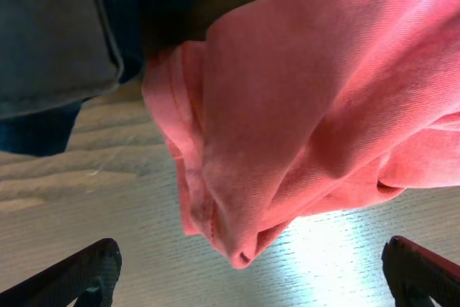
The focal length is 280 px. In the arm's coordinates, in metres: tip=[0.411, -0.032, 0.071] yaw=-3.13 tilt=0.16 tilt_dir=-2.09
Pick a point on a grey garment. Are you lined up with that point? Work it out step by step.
Grey garment: at (50, 65)
Going straight down, the gripper lands at: (245, 209)
Error right in the image: about -0.041 m
Error up in the image: about 0.061 m
Image right, in the arm's axes = (cos(yaw), sin(yaw)) = (cos(-3.13), sin(-3.13)) = (-1.000, -0.012)
Image up, in the arm's axes = (-sin(yaw), cos(yaw)) = (0.012, -1.000)
Move = error right * image right + error up * image up = -0.041 * (-1.000, -0.012) + 0.061 * (0.012, -1.000) = (0.042, -0.061) m
Goal = tip + move = (0.411, -0.032) + (0.042, -0.061) = (0.453, -0.093) m
Length of the move = sqrt(0.042^2 + (-0.061)^2) = 0.074 m
Lined up (within 0.02 m)? 0.074 >= 0.02, so no
